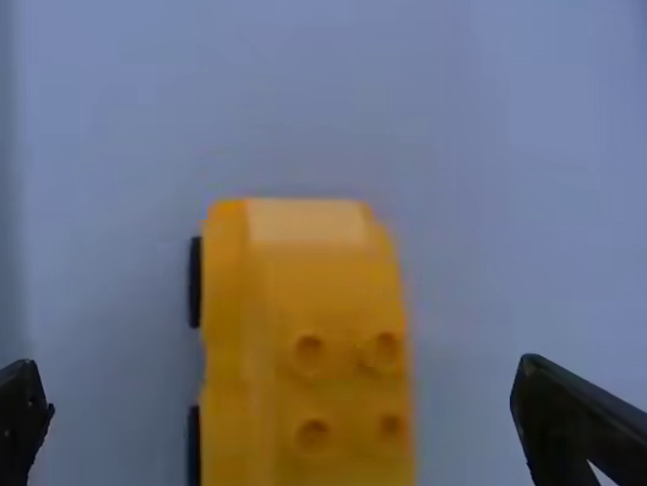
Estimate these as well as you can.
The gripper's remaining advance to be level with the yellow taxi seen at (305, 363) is 1.7 cm.
